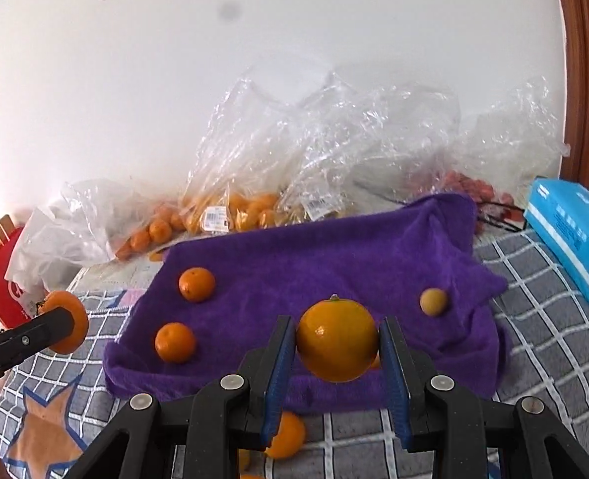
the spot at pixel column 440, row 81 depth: 39.4 centimetres
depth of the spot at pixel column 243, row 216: 42.3 centimetres
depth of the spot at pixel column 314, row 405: 19.6 centimetres
